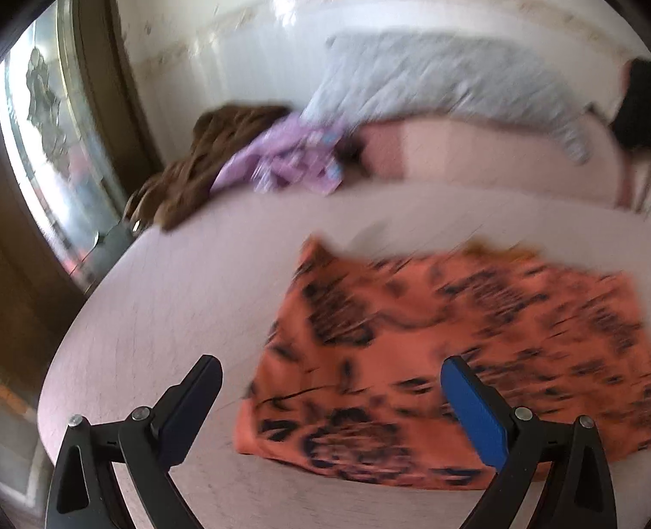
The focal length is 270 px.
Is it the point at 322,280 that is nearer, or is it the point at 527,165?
the point at 322,280

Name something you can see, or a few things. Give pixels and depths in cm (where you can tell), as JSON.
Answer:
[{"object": "grey quilted pillow", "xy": [451, 76], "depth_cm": 35.2}, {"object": "pink bolster", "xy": [480, 153], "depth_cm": 44.7}, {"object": "glass door", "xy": [49, 129]}, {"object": "pale quilted bed", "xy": [191, 296], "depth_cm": 33.7}]

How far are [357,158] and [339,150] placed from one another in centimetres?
7.9

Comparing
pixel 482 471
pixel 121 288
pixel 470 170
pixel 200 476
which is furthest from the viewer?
pixel 470 170

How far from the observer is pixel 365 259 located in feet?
1.099

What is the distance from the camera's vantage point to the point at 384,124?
0.491 metres

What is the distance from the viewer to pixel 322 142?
467 mm

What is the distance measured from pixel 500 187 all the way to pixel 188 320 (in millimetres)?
623

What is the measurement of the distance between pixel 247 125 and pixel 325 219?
456 millimetres

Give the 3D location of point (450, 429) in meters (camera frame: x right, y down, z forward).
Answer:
(0.084, 0.109, 0.137)

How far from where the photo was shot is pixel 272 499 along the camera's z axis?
137mm

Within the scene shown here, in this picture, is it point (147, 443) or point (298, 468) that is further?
point (298, 468)

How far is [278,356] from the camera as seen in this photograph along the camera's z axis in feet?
0.641

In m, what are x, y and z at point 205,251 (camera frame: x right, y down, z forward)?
(-0.205, -0.025, 0.418)

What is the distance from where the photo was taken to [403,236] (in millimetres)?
361

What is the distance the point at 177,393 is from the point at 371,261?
258 mm

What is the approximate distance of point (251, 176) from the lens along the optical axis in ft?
1.709

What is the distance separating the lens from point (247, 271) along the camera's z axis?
0.354 meters
